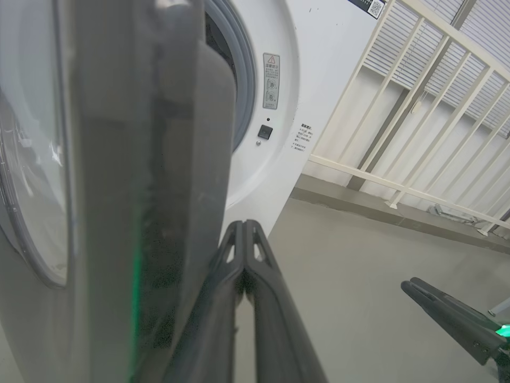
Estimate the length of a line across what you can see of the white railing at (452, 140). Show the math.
Actual size ≈ 80.1 cm
Edge pixels: (420, 198), (497, 61)
Size in pixels = √((497 - 420)² + (198 - 61)²) = 157 px
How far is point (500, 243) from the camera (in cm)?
176.2
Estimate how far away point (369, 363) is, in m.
0.65
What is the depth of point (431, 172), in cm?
152.9
